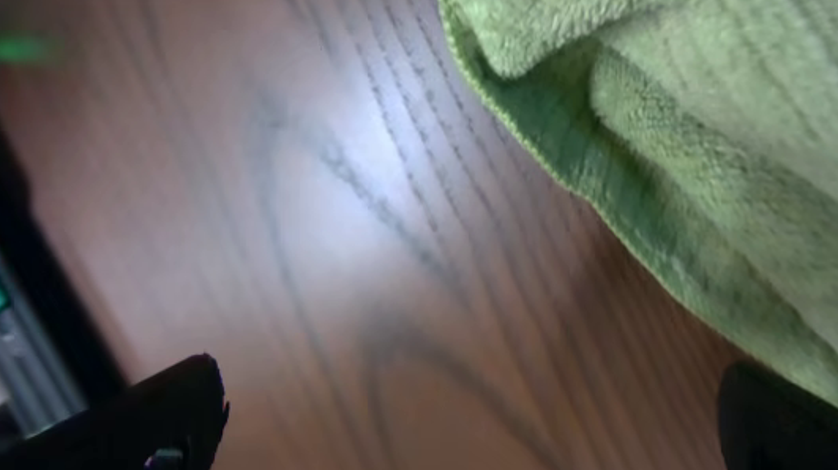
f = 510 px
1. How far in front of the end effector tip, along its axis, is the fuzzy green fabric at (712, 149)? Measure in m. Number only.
0.055
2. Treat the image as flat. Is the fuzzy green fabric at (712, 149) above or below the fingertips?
above
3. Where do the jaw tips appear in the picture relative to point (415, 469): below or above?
above
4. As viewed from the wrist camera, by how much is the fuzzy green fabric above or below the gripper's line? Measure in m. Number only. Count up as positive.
0.031
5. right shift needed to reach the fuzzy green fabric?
yes
